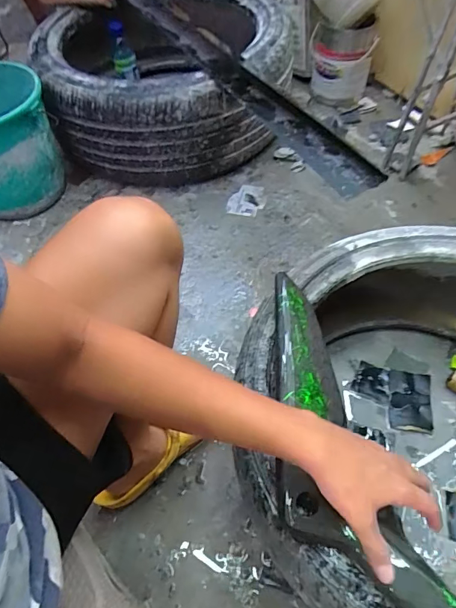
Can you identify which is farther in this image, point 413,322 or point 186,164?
point 186,164

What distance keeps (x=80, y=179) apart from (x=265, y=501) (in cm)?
92.0

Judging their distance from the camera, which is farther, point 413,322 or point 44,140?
point 44,140

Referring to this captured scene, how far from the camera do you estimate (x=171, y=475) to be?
69.0 centimetres

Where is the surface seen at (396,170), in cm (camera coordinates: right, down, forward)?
(43.7, -34.7, 111.7)

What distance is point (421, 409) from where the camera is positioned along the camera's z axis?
0.741m

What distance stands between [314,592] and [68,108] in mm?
981

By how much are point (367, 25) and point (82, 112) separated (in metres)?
0.783

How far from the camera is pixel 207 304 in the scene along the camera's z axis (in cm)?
88.0

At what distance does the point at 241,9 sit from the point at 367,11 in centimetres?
31.7

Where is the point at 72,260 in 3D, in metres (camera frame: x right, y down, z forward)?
(-0.136, -0.037, 0.367)

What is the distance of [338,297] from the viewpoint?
0.887 metres

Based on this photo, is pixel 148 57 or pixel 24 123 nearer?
pixel 24 123

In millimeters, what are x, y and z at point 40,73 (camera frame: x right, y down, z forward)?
(-423, -520, 962)

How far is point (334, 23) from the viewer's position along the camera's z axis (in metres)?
1.105

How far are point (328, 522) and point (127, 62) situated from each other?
119.4 centimetres

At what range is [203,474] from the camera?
69.4 cm

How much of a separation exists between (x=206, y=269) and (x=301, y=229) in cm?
24.9

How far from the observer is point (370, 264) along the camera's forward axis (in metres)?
0.658

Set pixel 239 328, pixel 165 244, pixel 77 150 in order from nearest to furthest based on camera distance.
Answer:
pixel 165 244 < pixel 239 328 < pixel 77 150

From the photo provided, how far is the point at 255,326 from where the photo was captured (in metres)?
0.597

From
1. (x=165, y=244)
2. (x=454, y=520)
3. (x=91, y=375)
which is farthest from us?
(x=454, y=520)

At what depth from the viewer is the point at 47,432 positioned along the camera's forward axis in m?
0.465
